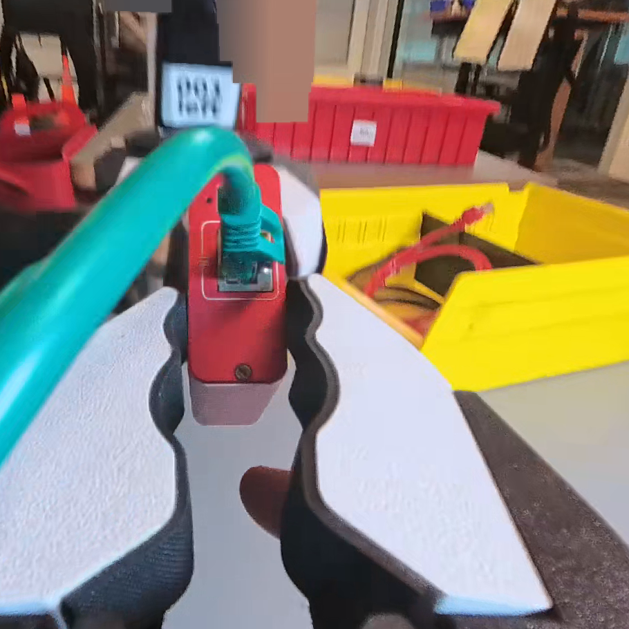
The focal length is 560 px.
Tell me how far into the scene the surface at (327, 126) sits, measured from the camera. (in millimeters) 920 mm.
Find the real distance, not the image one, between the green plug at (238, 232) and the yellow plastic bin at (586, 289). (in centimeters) 37.0 cm.
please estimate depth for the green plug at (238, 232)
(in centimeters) 11.3 cm.
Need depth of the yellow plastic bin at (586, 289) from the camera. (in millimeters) 422 mm.
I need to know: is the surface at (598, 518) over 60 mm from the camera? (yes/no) Yes.
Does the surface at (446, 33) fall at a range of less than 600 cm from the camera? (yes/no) Yes.
